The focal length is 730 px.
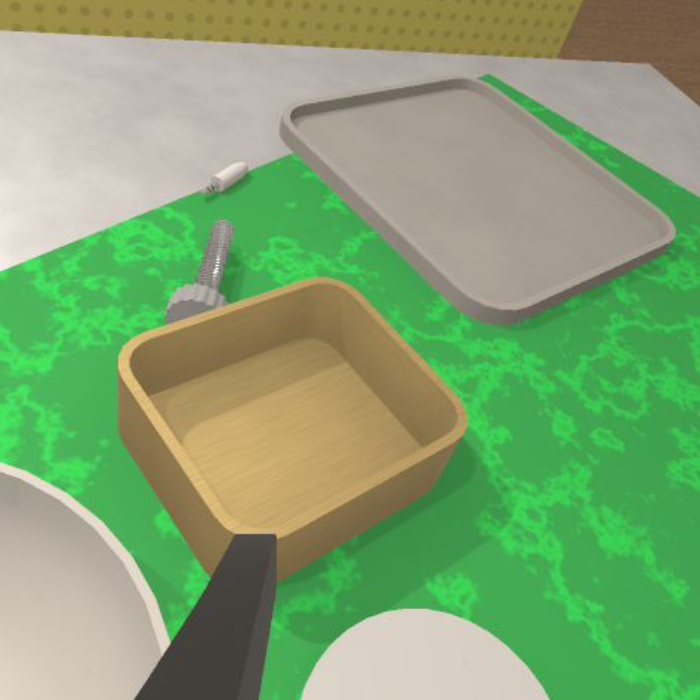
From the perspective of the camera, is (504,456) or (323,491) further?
(504,456)

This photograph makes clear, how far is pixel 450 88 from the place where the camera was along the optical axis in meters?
0.592

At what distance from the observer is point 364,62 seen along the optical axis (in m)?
0.597

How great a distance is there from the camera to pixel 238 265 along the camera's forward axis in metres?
0.393

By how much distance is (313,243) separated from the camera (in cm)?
42.1

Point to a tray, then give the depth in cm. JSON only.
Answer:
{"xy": [284, 421], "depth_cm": 32.5}

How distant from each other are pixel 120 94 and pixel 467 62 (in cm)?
31.3

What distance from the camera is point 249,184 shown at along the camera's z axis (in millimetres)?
445

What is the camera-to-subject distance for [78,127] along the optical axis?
445 mm

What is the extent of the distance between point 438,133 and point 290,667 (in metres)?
0.399

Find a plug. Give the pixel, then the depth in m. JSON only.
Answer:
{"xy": [226, 178], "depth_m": 0.430}

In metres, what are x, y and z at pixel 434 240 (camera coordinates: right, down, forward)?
(0.051, -0.067, 0.446)

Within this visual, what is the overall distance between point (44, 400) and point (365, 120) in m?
0.319

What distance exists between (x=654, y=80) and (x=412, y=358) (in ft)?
1.803

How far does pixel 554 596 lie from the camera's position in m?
0.300

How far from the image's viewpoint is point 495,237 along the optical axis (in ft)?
1.520

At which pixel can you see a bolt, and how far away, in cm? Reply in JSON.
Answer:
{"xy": [207, 278], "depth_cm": 35.1}

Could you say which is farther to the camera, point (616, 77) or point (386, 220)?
point (616, 77)

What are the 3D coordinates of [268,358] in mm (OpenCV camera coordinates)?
(-39, 4, 349)
